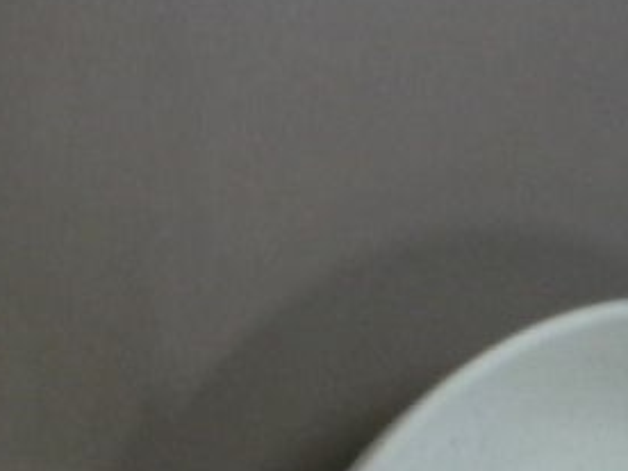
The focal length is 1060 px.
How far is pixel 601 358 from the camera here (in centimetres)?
21.9

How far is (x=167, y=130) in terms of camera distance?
0.631 feet

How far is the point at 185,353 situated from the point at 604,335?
0.081 meters

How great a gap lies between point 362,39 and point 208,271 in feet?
0.192

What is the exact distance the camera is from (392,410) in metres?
0.212

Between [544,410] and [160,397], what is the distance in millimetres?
80

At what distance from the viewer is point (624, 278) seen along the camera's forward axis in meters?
0.245

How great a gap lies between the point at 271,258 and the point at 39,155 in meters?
0.048

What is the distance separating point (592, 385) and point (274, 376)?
6.8 cm

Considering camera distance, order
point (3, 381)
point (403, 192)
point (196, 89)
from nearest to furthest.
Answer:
1. point (3, 381)
2. point (196, 89)
3. point (403, 192)

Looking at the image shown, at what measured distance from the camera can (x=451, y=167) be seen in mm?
223

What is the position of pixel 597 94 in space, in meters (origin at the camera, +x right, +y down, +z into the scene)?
(0.063, -0.032, 0.245)

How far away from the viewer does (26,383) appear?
177 mm

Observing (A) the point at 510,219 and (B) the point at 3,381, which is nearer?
(B) the point at 3,381

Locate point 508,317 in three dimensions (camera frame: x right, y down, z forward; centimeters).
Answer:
(4.0, 1.7, 22.8)

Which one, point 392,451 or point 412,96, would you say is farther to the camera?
point 412,96

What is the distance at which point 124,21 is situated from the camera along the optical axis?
189 millimetres

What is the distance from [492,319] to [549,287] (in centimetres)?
1.7

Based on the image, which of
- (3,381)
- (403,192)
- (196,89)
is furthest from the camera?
(403,192)

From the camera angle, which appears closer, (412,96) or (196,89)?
(196,89)

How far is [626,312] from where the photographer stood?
0.689 ft

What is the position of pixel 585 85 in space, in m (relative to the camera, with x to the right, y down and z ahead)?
(0.060, -0.034, 0.243)

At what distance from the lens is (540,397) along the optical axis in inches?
8.55
